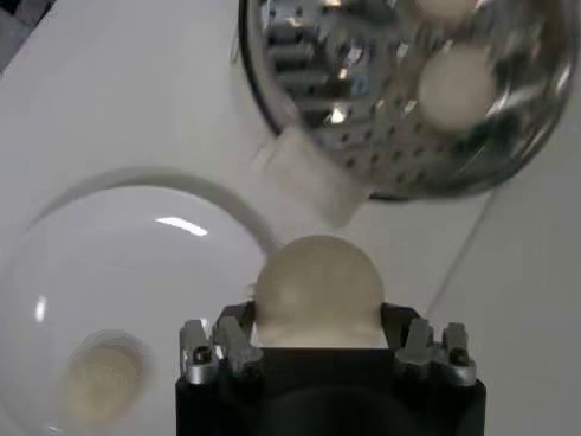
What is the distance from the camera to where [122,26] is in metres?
0.439

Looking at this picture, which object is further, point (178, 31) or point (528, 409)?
point (178, 31)

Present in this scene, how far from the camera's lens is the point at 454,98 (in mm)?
340

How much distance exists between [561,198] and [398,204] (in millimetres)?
204

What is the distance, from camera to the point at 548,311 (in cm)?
42.0

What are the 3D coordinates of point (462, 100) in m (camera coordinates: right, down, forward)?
(0.152, -0.104, 0.339)

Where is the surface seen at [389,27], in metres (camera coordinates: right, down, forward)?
(0.093, -0.178, 0.360)

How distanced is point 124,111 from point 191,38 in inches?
4.57

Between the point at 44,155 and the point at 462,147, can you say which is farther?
the point at 44,155

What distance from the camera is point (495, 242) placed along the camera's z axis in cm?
54.6

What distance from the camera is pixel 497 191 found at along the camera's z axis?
58.5cm

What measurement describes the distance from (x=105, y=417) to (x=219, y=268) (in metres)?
0.202

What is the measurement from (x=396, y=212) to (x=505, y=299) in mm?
174

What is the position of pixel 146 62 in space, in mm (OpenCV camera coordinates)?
(-165, -178, 447)

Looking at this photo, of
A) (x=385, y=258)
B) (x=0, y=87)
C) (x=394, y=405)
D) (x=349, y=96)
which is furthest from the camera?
(x=385, y=258)

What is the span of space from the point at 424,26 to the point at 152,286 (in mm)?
400

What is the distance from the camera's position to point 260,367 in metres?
0.148

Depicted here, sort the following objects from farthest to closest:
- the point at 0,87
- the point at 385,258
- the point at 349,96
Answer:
1. the point at 385,258
2. the point at 0,87
3. the point at 349,96

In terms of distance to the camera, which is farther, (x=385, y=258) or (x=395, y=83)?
(x=385, y=258)

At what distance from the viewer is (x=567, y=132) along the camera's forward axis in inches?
20.92

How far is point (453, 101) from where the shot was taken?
0.341 meters

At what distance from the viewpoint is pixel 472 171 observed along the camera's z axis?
33.4cm

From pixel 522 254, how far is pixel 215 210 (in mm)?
393
